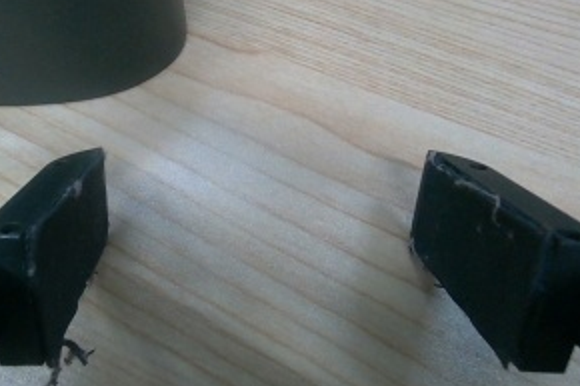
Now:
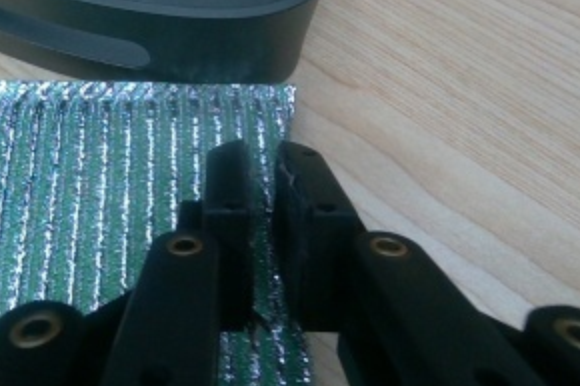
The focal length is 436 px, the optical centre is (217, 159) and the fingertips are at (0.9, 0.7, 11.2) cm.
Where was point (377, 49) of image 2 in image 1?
[273, 10]
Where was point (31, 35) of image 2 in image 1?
out of view
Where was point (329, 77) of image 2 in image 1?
[223, 48]
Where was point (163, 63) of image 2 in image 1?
[13, 60]
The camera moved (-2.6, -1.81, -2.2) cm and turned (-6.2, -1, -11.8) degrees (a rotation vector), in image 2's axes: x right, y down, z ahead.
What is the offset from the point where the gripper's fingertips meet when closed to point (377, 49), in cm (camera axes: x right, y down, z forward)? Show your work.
In image 1: (273, 10)
Lens distortion: small
With the camera's turn undone = (273, 10) rotated by (6.2, 1, 11.8) degrees = (319, -29)
Parallax in y = -29 - 49 = -78 px
Pixels from centre = -29 - 159 = -188 px
Depth = (focal length × move down - pixels from centre × move ahead) / parallax = (436 × (-1.81) - (-188) × (-2.2)) / (-78) = (-789.16 - 413.6) / (-78) = -1202.76 / (-78) = 15.4 cm
Right of the camera = (x - centre x) × depth / focal length = (377 - 217) × 15.4 / 436 = 5.7 cm
Down from the camera = (y - centre y) × depth / focal length = (49 - 159) × 15.4 / 436 = -3.9 cm
From the fingertips = (right, down, depth) - fingertips = (5.7, -3.9, 15.4) - (0.9, 0.7, 11.2) = (4.8, -4.6, 4.2) cm
Would the fingertips close on that exact spot? no
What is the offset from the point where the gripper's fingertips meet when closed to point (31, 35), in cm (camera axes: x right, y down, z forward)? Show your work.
In image 1: out of view, so can't triangulate
Depth by eye ≈ 13.2 cm
Right of the camera = (x - centre x) × depth / focal length = (31 - 217) × 13.2 / 436 = -5.6 cm
Down from the camera = (y - centre y) × depth / focal length = (35 - 159) × 13.2 / 436 = -3.8 cm
From the fingertips = (right, down, depth) - fingertips = (-5.6, -3.8, 13.2) - (0.9, 0.7, 11.2) = (-6.5, -4.5, 2.0) cm
Would the fingertips close on that exact spot? no
